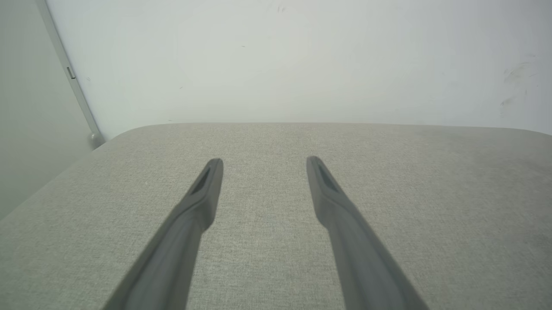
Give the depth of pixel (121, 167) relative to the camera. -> 0.346 meters or so.
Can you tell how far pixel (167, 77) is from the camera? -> Roughly 0.661 meters from the viewpoint.
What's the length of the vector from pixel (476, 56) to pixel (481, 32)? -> The distance is about 0.065 meters.
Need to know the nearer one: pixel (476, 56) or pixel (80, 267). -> That's pixel (80, 267).
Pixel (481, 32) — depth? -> About 0.555 meters from the camera.
